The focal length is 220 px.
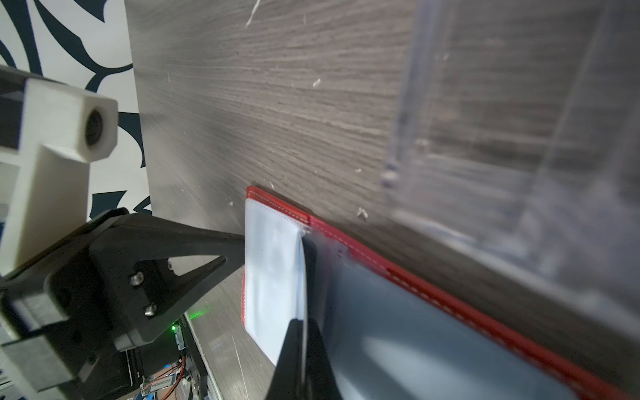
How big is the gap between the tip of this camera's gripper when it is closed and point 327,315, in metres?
0.01

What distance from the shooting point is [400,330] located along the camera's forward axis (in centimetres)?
7.8

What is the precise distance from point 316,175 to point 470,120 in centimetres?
5.8

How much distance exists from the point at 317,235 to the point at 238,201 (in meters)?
0.08

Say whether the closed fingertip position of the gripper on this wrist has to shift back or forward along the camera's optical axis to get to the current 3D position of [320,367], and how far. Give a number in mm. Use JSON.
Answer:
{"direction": "back", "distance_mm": 28}

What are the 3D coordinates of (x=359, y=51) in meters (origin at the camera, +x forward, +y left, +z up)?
(0.075, -0.018, 0.047)

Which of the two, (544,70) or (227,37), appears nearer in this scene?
(544,70)

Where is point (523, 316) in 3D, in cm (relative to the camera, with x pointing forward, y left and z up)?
(5.5, -5.3, -2.6)

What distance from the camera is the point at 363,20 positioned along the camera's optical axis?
0.238 feet

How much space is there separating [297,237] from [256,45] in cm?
9.6

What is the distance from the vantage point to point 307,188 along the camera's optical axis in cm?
10.5

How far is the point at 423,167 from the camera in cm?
6.6

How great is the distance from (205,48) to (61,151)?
10.9 centimetres

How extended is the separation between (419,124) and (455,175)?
0.02 meters

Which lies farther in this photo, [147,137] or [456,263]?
[147,137]

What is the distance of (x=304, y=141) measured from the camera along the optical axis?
0.10m

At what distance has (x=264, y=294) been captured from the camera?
14.3 cm

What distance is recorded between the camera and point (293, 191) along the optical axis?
11.3cm

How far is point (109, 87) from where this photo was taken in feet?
1.49

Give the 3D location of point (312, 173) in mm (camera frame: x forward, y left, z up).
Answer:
(101, -2, 12)

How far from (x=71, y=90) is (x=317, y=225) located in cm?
12.7

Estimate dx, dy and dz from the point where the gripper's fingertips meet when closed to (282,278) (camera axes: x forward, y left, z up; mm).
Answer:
(32, 13, 10)

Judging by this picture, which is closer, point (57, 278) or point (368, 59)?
point (368, 59)

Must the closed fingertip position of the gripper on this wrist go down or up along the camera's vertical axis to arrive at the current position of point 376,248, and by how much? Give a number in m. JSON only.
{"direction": "up", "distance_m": 0.034}

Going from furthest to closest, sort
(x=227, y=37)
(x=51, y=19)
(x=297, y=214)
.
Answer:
(x=51, y=19)
(x=227, y=37)
(x=297, y=214)

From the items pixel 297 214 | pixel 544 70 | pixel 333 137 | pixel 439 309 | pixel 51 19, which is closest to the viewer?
pixel 544 70

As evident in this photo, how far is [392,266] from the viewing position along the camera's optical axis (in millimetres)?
78
